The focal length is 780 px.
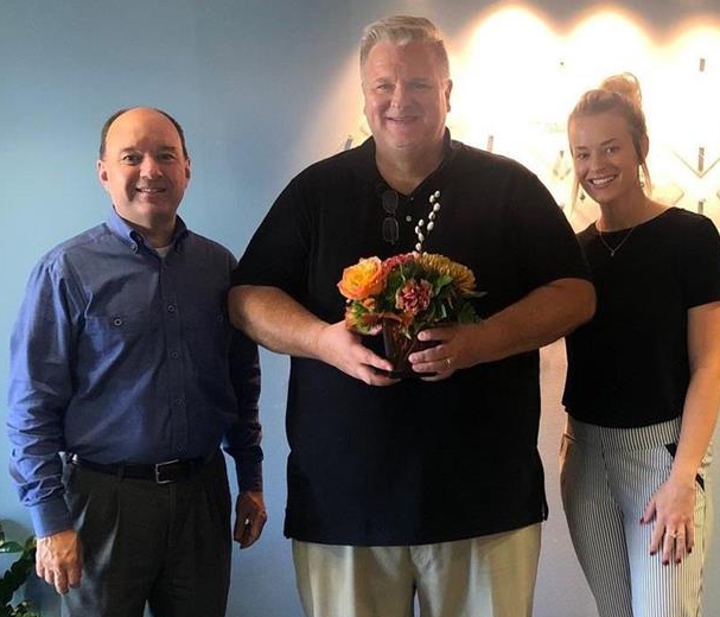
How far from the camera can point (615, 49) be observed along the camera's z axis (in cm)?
229

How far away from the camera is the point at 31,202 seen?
2.38 metres

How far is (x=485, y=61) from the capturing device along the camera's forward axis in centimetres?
231

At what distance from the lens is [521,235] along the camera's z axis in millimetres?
1523

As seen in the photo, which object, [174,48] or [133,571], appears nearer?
[133,571]

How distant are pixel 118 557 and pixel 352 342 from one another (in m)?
0.70

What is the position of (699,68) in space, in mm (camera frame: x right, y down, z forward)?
(1004, -711, 2294)

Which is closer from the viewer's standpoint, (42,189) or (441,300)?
(441,300)

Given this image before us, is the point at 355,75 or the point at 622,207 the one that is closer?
the point at 622,207

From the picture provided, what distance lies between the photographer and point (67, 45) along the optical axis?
91.7 inches

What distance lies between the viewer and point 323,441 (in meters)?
1.54

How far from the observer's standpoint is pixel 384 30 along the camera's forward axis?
1509 millimetres

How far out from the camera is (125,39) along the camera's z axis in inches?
91.8

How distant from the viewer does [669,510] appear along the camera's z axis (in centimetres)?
158

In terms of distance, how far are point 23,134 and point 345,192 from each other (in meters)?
1.31

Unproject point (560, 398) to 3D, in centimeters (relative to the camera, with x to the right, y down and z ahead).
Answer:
(61, 27, 239)

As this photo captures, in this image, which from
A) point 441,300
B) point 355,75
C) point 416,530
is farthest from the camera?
point 355,75

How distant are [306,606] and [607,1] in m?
1.85

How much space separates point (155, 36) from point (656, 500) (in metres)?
1.87

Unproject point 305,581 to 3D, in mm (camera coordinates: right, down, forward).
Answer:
(-112, 562, 1612)

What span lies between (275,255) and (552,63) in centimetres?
121

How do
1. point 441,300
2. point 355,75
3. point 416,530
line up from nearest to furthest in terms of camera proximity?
point 441,300, point 416,530, point 355,75

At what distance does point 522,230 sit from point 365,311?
17.1 inches
